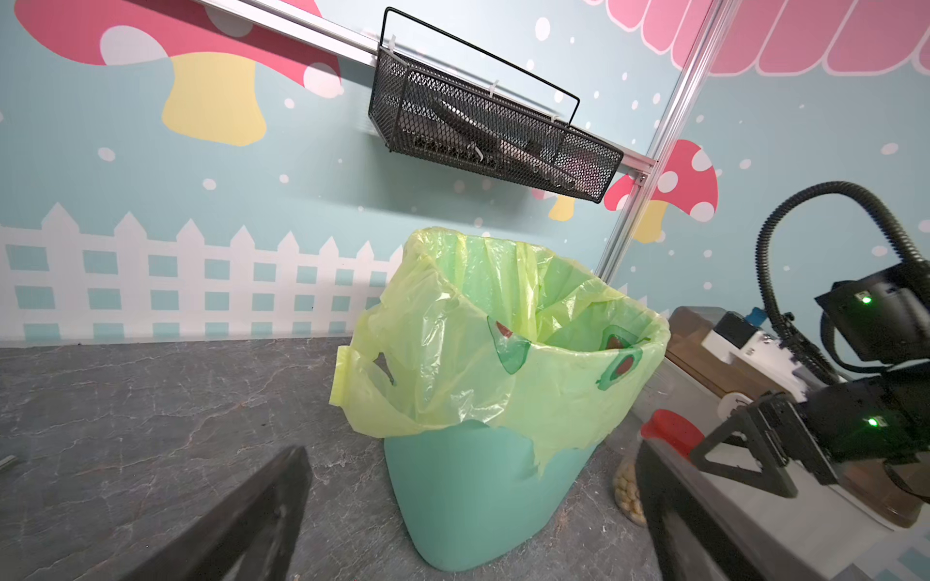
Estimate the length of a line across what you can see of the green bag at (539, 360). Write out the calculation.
Real size: about 24.1 cm
Edge pixels: (359, 319), (644, 384)
Size in pixels = sqrt((644 - 359)^2 + (384 - 319)^2) = 292 px
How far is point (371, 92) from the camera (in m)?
0.482
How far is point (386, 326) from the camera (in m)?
0.256
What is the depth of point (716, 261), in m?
0.690
